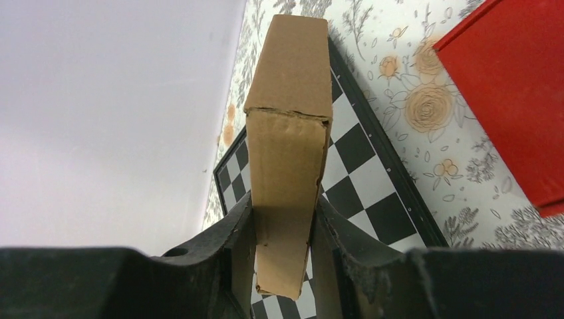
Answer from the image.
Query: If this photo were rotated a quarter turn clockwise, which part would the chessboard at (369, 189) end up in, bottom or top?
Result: bottom
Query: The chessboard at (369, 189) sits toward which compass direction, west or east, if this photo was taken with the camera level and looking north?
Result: east
